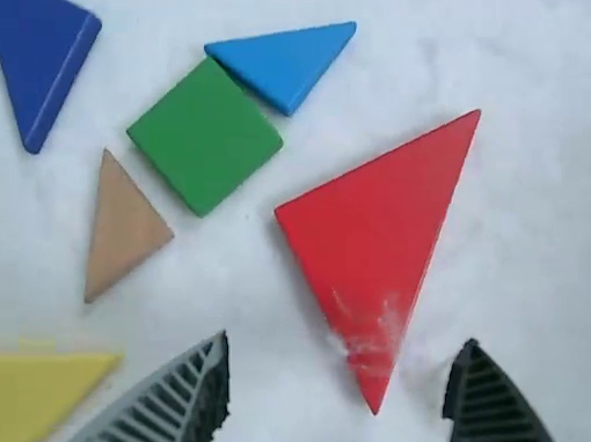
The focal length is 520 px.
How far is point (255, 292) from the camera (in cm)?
16.2
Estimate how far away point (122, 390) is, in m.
0.166
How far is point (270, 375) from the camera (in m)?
0.161
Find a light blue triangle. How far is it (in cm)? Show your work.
Position in the image: (285, 60)
Opposite edges: (279, 33), (292, 114)
Span in pixels = sqrt((292 - 279)^2 + (114 - 33)^2) = 82 px
Physical span ≈ 2.4 cm
Distance from the camera = focal length * physical span / span in pixels = 520 * 2.4 / 82 = 15.2 cm
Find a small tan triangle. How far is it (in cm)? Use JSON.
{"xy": [122, 223], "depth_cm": 16.0}
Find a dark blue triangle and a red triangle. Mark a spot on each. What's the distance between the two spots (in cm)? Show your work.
Dark blue triangle: at (37, 50), depth ≈ 16.1 cm
Red triangle: at (387, 242), depth ≈ 15.5 cm
Offset in the image plane ≈ 12.1 cm
Depth offset = 16.1 - 15.5 = 0.6 cm
Distance = sqrt(offset in the image plane^2 + depth offset^2) = sqrt(12.1^2 + 0.6^2) = 12.1 cm
